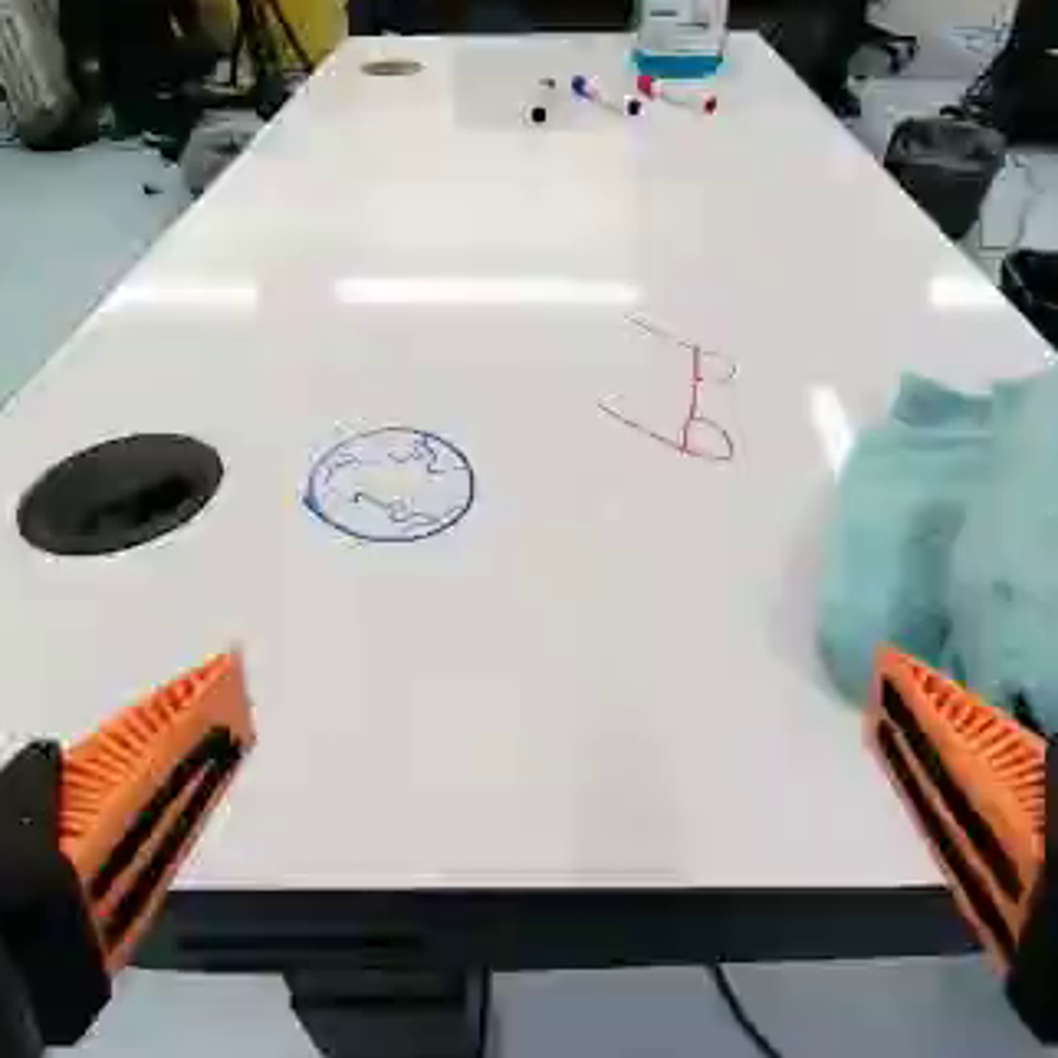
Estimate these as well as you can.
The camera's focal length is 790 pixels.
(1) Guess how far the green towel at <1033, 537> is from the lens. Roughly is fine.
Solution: ~268 mm
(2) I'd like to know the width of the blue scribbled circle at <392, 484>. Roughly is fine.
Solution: ~80 mm
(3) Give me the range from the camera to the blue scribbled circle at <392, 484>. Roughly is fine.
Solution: ~373 mm
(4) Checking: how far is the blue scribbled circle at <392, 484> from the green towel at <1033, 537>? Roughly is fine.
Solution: ~263 mm
